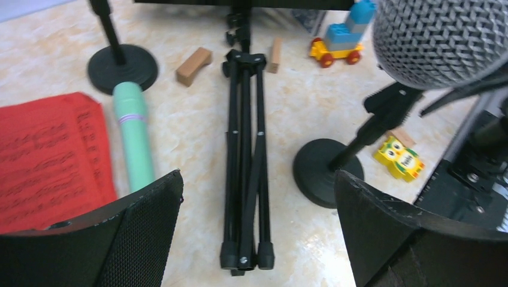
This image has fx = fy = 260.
Placing cropped thumbnails of the owl toy seen at [396, 156] and the mint-green microphone seen at [129, 104] side by side in their original left-to-right order, which would be at the right end, the owl toy seen at [396, 156] or the mint-green microphone seen at [129, 104]? the owl toy
If I nudge the mint-green microphone seen at [129, 104] closer to the owl toy seen at [396, 156], which way does it travel in the photo, left or right? right
